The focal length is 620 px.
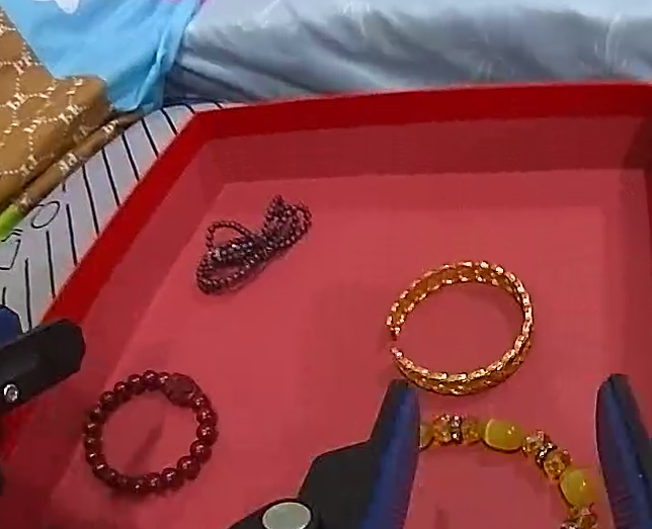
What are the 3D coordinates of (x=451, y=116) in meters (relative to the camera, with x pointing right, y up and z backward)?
(0.057, 0.069, -0.283)

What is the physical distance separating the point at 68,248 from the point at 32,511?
0.187 m

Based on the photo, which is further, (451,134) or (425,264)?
(451,134)

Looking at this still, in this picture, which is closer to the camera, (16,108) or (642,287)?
(642,287)

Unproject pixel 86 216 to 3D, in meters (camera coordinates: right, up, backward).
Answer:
(-0.163, 0.029, -0.399)

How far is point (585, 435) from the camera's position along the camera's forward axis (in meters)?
0.186

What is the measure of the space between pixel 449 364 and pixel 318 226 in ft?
0.362

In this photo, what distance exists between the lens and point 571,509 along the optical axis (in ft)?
0.548

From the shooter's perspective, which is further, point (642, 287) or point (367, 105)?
point (367, 105)

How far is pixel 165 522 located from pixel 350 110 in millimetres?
203

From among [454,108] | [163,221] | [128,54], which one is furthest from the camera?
[128,54]

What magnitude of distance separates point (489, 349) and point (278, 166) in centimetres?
16.6

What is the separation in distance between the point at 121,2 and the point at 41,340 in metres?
0.443

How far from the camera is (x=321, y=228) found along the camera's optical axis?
30.6 centimetres

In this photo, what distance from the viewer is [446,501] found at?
0.613ft

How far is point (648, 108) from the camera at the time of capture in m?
0.240

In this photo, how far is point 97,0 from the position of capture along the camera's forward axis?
50.8cm

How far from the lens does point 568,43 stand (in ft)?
1.126

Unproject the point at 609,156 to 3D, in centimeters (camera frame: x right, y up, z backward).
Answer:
(12.9, 5.1, -26.4)

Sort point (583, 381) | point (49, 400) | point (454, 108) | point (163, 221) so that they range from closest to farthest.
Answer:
point (583, 381) → point (49, 400) → point (454, 108) → point (163, 221)

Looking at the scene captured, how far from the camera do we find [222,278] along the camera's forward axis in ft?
0.975

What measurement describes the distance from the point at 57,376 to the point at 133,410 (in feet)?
0.264

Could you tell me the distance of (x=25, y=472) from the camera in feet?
0.748
